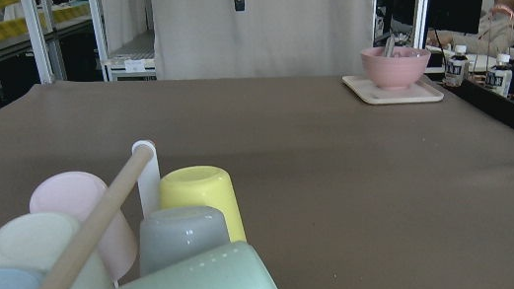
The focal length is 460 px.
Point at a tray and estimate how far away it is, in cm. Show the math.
Position in the image: (420, 92)
Opposite edges: (351, 89), (443, 95)
Size in the image = sqrt((443 - 351)^2 + (95 - 89)^2) = 92 px
Actual size: about 21.3 cm
Distance from the camera = focal length * actual size / size in the image = 460 * 21.3 / 92 = 106.5 cm
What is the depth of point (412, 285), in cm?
47.2
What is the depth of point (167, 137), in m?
0.863
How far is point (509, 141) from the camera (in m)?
0.802
